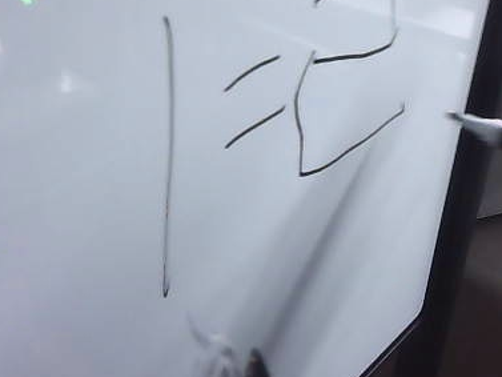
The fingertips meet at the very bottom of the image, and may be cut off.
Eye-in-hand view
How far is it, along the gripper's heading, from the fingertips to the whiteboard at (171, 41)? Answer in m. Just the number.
0.139
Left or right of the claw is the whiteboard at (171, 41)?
left
